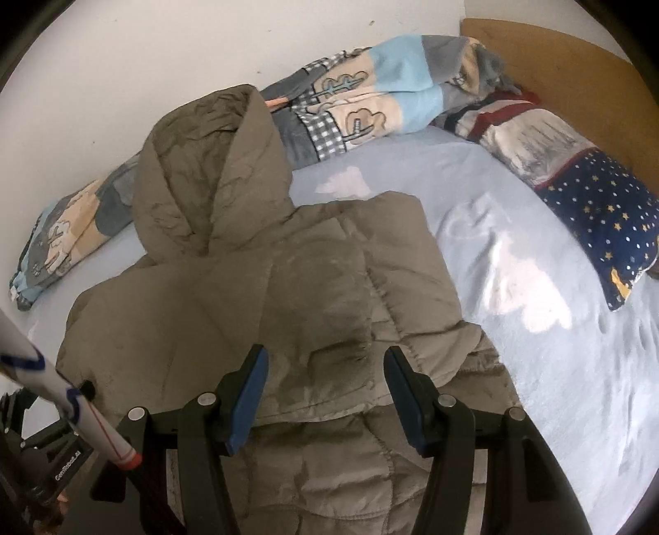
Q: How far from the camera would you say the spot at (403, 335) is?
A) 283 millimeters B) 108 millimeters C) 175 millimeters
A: C) 175 millimeters
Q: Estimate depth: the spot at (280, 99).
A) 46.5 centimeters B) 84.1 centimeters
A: A) 46.5 centimeters
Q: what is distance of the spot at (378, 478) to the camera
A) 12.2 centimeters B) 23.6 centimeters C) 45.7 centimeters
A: A) 12.2 centimeters
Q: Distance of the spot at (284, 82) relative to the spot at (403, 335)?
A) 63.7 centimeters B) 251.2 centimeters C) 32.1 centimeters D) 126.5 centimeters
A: A) 63.7 centimeters
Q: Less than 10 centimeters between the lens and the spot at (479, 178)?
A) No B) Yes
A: A) No
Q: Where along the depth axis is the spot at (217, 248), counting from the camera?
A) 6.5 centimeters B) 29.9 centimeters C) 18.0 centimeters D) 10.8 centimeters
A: B) 29.9 centimeters
